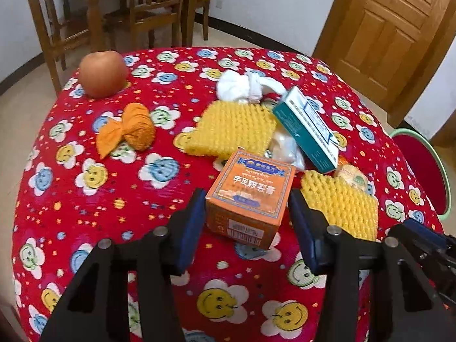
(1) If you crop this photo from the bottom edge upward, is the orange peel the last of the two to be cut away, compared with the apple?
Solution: No
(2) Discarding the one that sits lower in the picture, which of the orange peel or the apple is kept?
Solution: The apple
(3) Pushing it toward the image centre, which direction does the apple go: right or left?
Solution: Right
